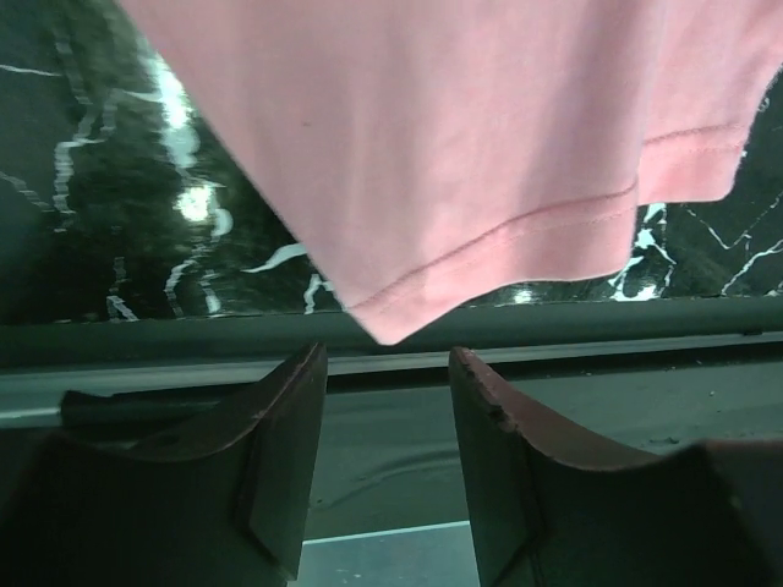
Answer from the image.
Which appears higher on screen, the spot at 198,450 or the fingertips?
the fingertips
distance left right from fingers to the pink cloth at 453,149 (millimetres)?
right: 20 millimetres
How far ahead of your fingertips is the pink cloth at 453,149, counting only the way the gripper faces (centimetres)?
4.8 centimetres
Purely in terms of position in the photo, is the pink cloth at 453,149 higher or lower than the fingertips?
higher
